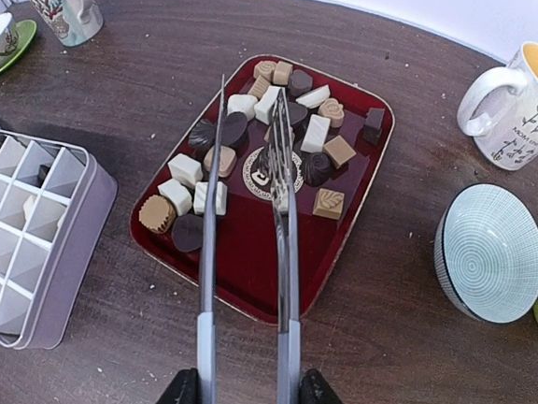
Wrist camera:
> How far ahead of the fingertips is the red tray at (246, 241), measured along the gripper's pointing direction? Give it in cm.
Around 16.9 cm.
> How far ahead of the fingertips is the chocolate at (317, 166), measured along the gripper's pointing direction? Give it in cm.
Around 19.3 cm.
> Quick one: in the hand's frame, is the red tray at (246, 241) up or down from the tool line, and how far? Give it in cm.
Down: 4.0 cm.
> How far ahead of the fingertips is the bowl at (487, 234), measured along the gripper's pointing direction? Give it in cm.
Around 13.8 cm.
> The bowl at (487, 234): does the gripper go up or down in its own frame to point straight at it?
Down.
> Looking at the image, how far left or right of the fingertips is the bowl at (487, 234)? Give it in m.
Right: 0.218 m.
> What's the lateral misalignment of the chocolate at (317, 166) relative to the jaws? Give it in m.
Right: 0.060 m.
